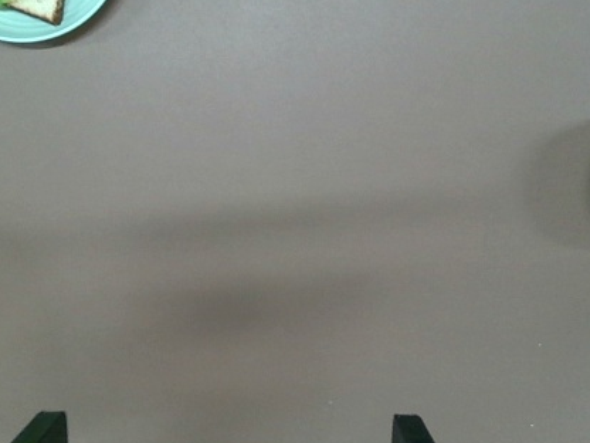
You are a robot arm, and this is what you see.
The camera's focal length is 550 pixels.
Pixel (x=366, y=394) — depth, in millimeters? Leave out the unit. 609
Taking 700 millimeters as the threshold, is pixel (x=314, y=121) beyond it from the camera? Reply YES or NO. NO
I'd like the distance from the camera to pixel (x=363, y=163). (Unit: millimeters) Leave out the unit. 550
Along the viewing direction, how far away is pixel (x=207, y=240), in millimeters? Leave out the unit. 556
Any idea how far pixel (x=366, y=394) is from pixel (x=363, y=163), in millimeters? Leave out the unit. 254
Give me the range from the camera to pixel (x=416, y=264). (Unit: millimeters) Leave out the unit. 578
